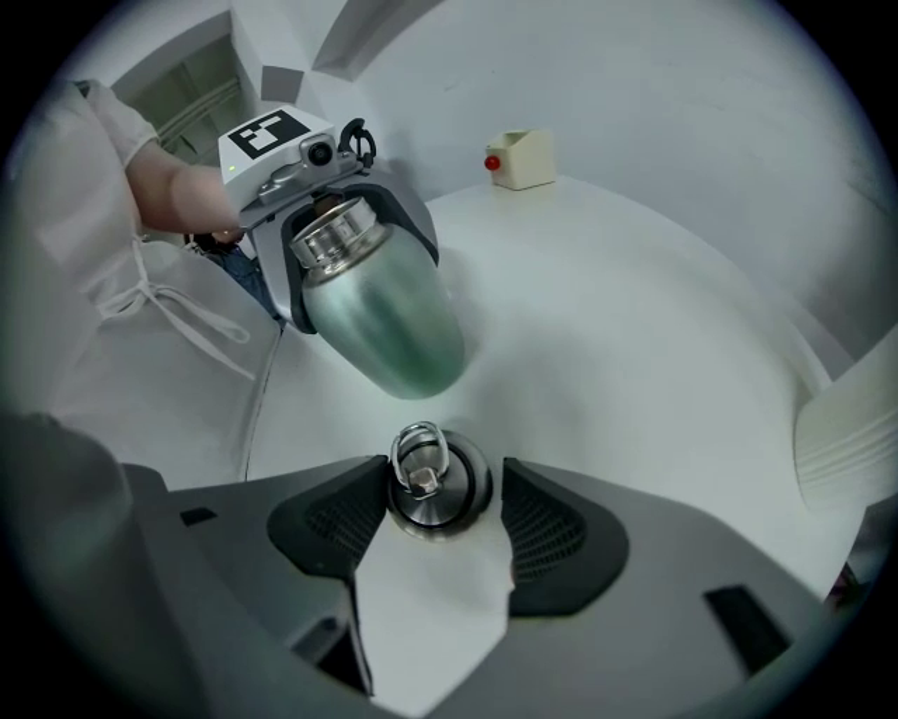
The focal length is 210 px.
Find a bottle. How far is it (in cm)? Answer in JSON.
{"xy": [375, 298], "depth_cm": 8.8}
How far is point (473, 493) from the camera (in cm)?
8.1
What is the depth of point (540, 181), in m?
0.328
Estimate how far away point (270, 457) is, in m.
0.158
